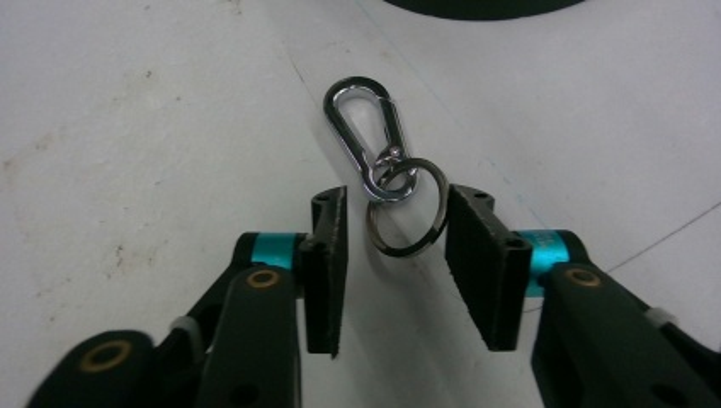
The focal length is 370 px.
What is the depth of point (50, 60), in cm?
16.6
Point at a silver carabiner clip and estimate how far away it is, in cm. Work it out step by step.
Location: (356, 87)
Edge pixels: (348, 151), (399, 126)
Size in the image = √((399 − 348)² + (151 − 126)²) = 57 px
True size ≈ 1.9 cm
Distance from the camera = focal length × true size / size in the image = 370 × 1.9 / 57 = 12.3 cm
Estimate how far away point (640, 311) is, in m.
0.06
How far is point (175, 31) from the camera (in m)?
0.16
